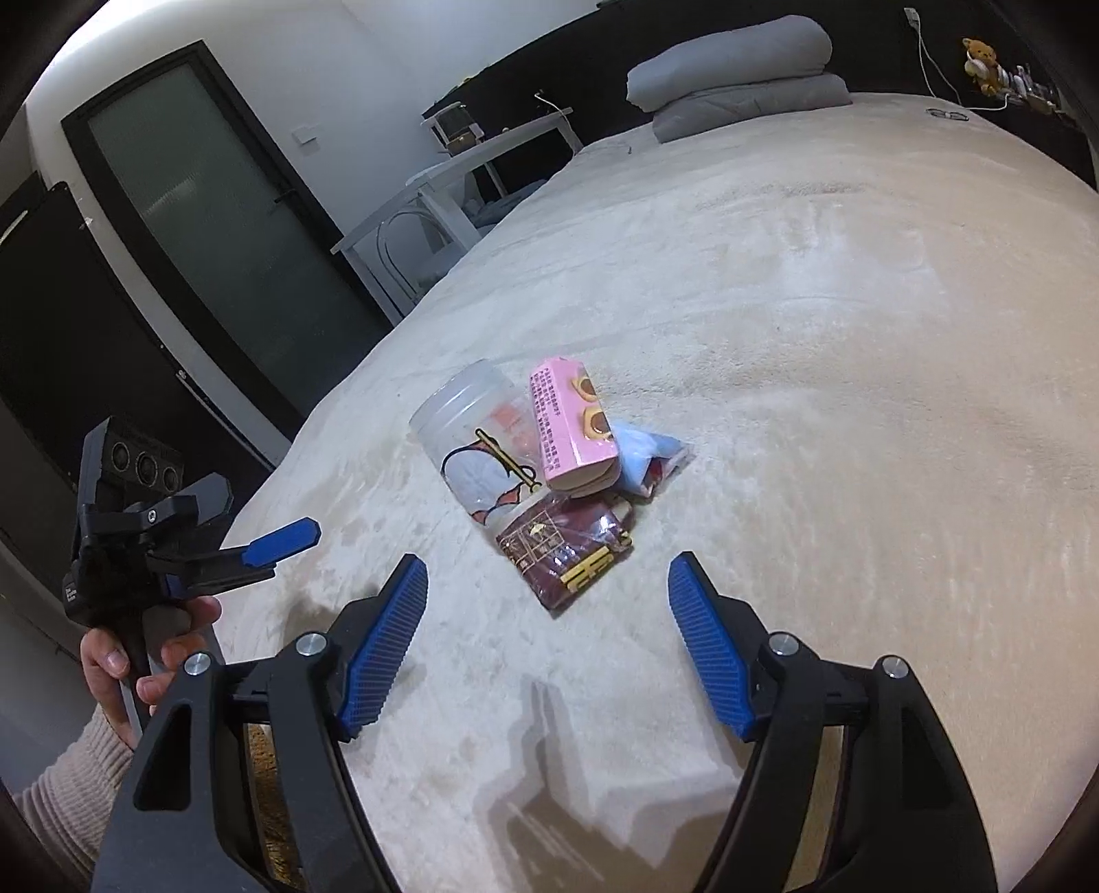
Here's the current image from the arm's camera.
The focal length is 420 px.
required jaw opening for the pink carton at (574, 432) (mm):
31
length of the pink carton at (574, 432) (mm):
70
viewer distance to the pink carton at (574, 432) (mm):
188
